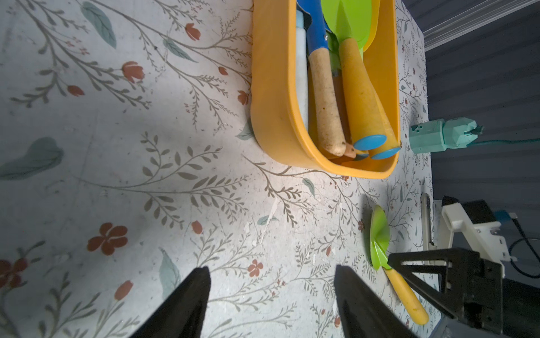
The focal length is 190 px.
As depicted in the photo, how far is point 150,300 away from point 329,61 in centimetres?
21.4

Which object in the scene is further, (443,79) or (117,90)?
(443,79)

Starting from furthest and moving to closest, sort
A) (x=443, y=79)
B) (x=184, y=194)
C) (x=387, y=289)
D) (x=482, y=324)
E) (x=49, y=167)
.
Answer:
(x=443, y=79) → (x=387, y=289) → (x=482, y=324) → (x=184, y=194) → (x=49, y=167)

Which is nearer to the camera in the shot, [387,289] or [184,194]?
[184,194]

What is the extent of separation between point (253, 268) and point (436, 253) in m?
0.238

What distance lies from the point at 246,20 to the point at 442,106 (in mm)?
641

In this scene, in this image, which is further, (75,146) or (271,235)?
(271,235)

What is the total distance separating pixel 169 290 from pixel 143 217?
0.047 m

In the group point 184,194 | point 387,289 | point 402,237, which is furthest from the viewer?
point 402,237

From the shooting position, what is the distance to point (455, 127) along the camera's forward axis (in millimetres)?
351

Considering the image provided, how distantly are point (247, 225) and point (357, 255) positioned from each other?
0.180 meters

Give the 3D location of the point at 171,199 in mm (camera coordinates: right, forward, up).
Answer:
(-64, 124, -19)

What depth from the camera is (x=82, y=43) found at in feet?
0.337

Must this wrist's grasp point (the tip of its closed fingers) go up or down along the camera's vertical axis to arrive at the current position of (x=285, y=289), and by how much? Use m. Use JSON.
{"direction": "down", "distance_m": 0.055}

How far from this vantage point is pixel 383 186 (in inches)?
12.42

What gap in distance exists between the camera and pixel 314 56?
169 mm

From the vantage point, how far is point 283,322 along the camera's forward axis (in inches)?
6.80

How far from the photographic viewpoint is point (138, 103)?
11.6 cm

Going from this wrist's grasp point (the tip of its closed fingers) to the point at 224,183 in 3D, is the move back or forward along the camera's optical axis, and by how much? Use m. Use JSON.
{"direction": "forward", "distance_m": 0.052}

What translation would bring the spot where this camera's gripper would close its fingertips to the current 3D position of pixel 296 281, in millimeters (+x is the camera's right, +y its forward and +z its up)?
(26, 90, -53)

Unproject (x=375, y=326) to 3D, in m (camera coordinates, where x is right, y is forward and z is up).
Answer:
(0.034, 0.061, -0.048)

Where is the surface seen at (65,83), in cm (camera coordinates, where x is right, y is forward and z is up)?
(-10.6, 9.8, 4.1)

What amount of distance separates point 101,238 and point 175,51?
0.389 ft

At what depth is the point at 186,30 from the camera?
0.136 metres

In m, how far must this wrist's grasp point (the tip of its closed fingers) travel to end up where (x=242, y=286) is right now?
0.070

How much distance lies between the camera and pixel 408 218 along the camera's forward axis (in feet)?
1.236

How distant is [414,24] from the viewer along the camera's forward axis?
1.575 feet
